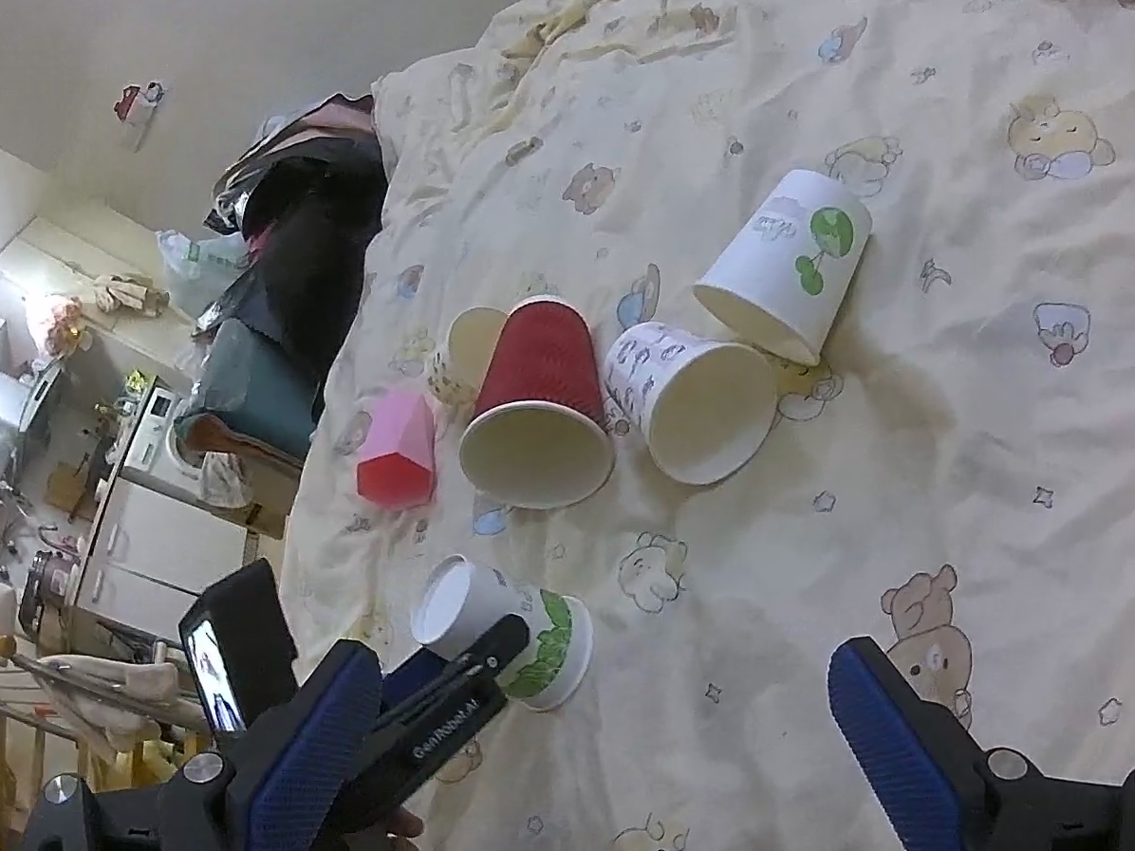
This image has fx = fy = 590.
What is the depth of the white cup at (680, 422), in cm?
27.0
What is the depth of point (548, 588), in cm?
33.9
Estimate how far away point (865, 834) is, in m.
0.168
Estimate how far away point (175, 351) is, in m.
2.508
